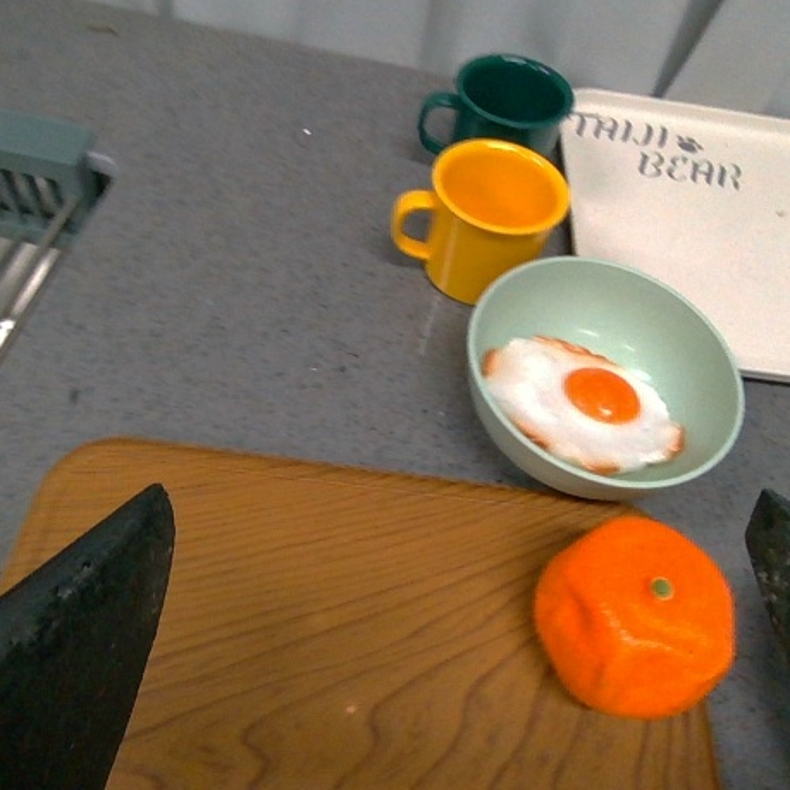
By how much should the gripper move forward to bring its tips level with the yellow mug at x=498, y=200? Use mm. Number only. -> 332
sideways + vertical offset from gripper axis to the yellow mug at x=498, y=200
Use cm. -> right 5.4 and down 4.2
